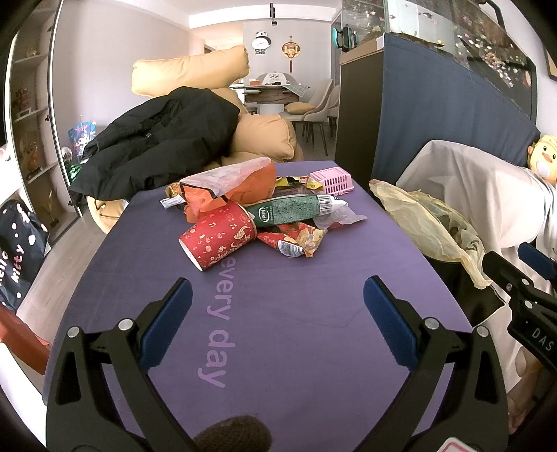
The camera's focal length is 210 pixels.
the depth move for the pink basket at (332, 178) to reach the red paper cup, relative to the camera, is closer
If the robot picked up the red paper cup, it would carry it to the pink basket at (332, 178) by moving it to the right in the frame.
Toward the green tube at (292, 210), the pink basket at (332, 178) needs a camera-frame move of 85 mm left, 66 mm down and 98 mm back.
